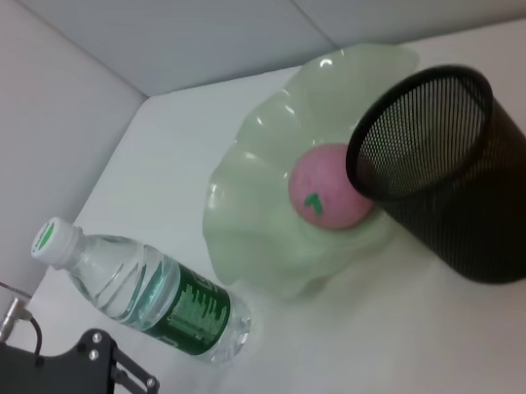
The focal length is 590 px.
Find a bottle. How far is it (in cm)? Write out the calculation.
Position in the image: (143, 291)
Edges: (37, 235), (245, 339)
Apparent size = sqrt((245 - 37)**2 + (339 - 235)**2) = 233 px
Real size ~ 17.9 cm
Distance = focal length * real size / apparent size = 590 * 17.9 / 233 = 45.3 cm
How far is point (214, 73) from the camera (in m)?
0.756
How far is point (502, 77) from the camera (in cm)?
42.2
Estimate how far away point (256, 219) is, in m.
0.508
